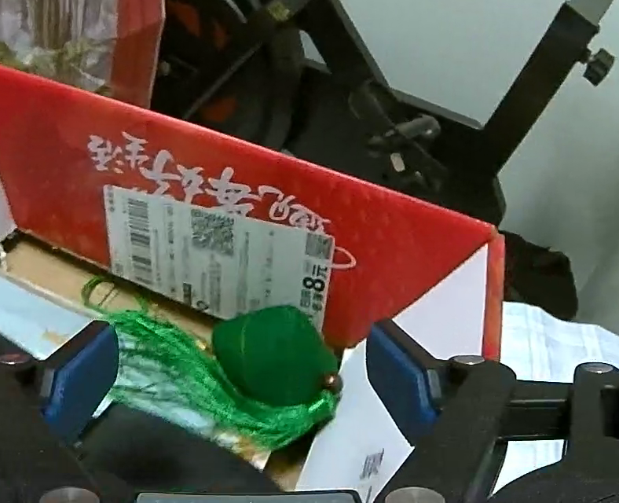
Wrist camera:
Of the spot at (159,45) and the green tassel at (185,371), the more remote from the camera is the spot at (159,45).
The z-distance from the camera to the white shipping label at (221,253) is 309 mm.
The direct distance between the spot at (477,398) and the open red box at (240,167) works out to 211 mm.
